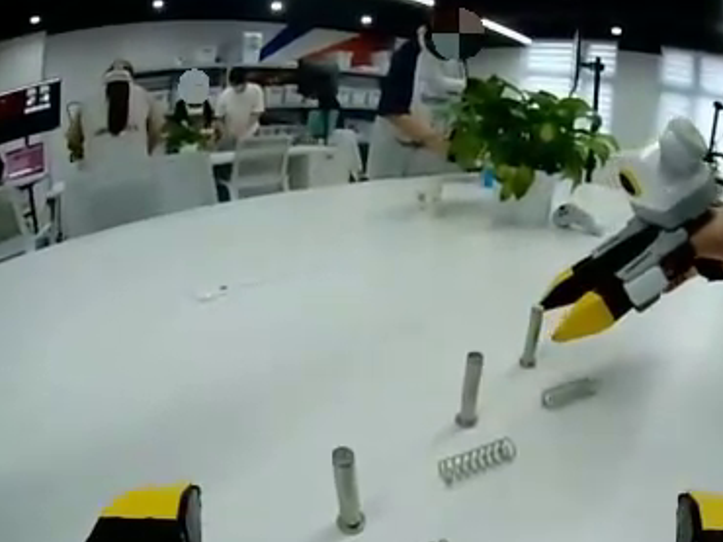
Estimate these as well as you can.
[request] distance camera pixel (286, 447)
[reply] The range from the camera to pixel (286, 447) is 0.27 m.
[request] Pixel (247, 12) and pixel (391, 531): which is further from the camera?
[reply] Between pixel (247, 12) and pixel (391, 531), the greater distance from the camera belongs to pixel (247, 12).
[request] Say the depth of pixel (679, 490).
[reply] Pixel (679, 490) sits 0.19 m from the camera.
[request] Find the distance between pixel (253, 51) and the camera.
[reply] The scene depth at pixel (253, 51) is 4.64 m.
